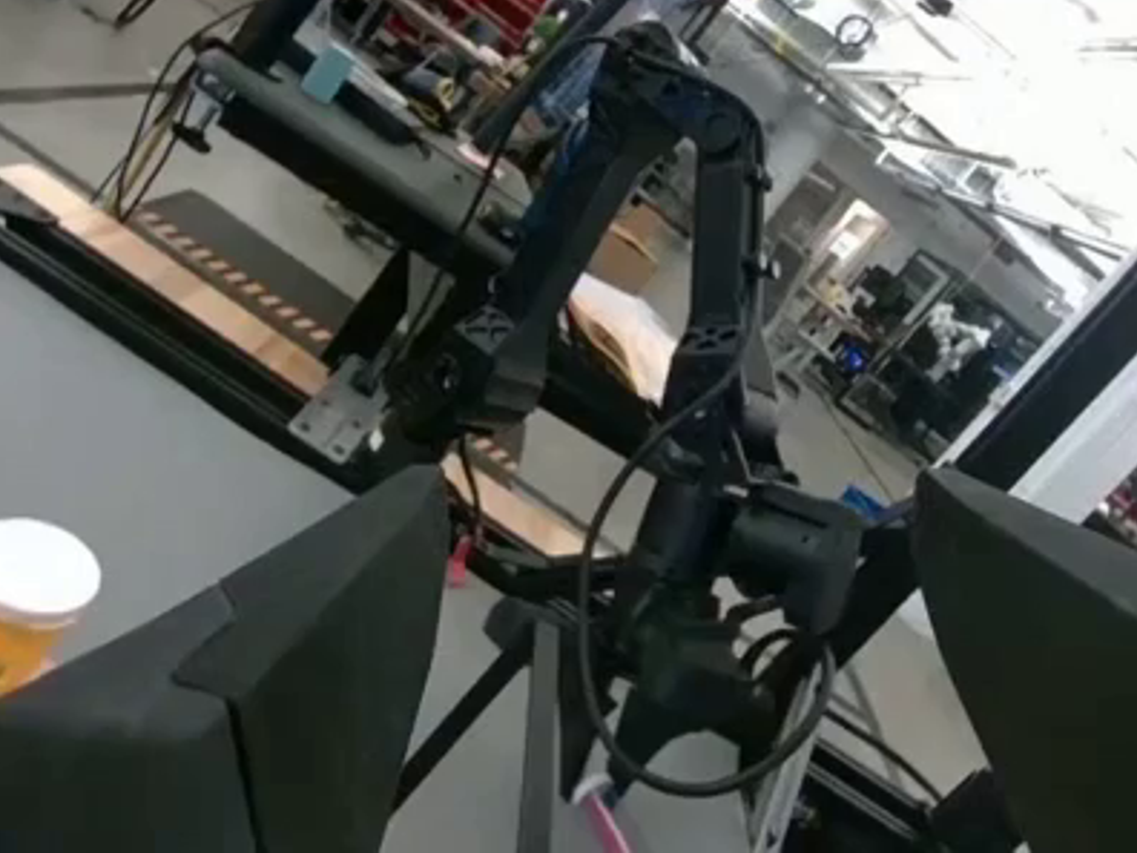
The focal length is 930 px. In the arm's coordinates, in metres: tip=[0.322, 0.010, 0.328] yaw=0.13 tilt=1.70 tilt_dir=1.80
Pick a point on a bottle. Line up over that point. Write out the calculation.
Bottle: at (21, 593)
Spot straight below the gripper: below the picture
Gap right in the picture: about -0.103 m
Gap up in the picture: about 0.178 m
Picture right, in the arm's axes = (cos(yaw), sin(yaw)) = (cos(0.13), sin(0.13)) = (0.992, 0.130)
Picture up, in the arm's axes = (-sin(yaw), cos(yaw)) = (-0.130, 0.992)
Move = gap right * picture right + gap up * picture up = -0.103 * (0.992, 0.130) + 0.178 * (-0.130, 0.992) = (-0.125, 0.163) m
New position = tip + move = (0.322, 0.010) + (-0.125, 0.163) = (0.197, 0.173) m
Length of the move = sqrt((-0.125)^2 + 0.163^2) = 0.205 m
Already lined up (within 0.02 m)? 0.205 >= 0.02, so no
